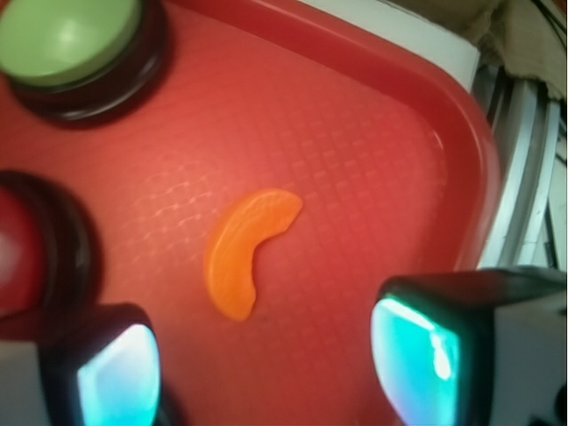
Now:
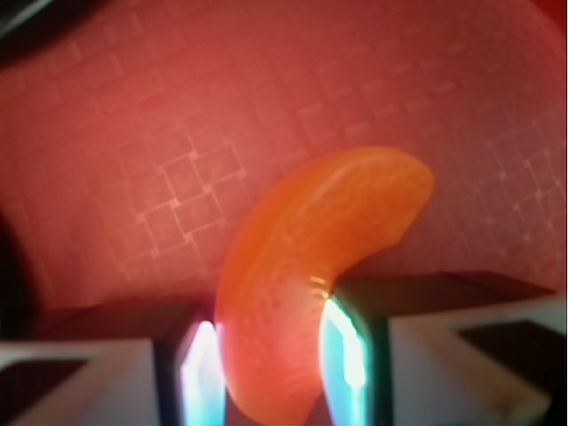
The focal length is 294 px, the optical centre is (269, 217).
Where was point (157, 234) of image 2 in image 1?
[167, 220]
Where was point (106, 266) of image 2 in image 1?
[141, 233]
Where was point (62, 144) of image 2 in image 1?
[123, 174]
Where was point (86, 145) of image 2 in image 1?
[136, 175]
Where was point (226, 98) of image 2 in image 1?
[205, 158]
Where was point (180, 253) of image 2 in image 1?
[177, 229]
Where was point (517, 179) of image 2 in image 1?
[349, 204]
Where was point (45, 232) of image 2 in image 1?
[112, 215]
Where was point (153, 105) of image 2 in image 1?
[170, 158]
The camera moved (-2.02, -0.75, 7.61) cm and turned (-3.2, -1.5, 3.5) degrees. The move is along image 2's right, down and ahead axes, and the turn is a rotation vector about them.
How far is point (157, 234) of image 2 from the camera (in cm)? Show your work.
In image 1: (167, 220)
Lens distortion: small
With the camera's turn undone = (167, 220) rotated by (3.2, 1.5, -3.5) degrees = (175, 210)
Disparity in y = 210 - 234 = -24 px
Pixels from centre = 210 - 217 = -7 px
Depth = (focal length * move down - pixels from centre * move ahead) / disparity = (294 * (-0.75) - (-7) * 7.61) / (-24) = (-220.5 - (-53.27)) / (-24) = -167.23 / (-24) = 7.0 cm
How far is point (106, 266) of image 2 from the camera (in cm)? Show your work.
In image 1: (141, 233)
Lens distortion: small
With the camera's turn undone = (141, 233) rotated by (3.2, 1.5, -3.5) degrees = (151, 224)
Disparity in x = 151 - 106 = 45 px
Pixels from centre = 151 - 269 = -118 px
Depth = (focal length * move right - pixels from centre * move ahead) / disparity = (294 * (-2.02) - (-118) * 7.61) / 45 = (-593.88 - (-897.98)) / 45 = 304.1 / 45 = 6.8 cm
